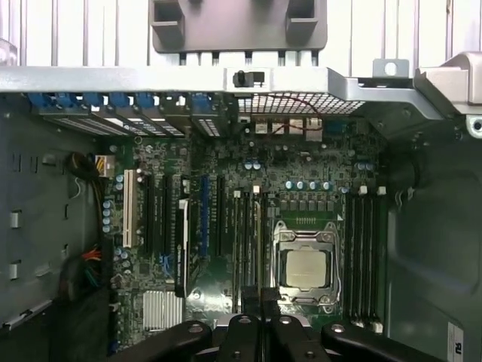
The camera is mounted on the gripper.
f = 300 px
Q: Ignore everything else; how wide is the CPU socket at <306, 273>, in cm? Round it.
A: approximately 7 cm
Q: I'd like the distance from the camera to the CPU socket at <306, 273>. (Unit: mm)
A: approximately 327 mm
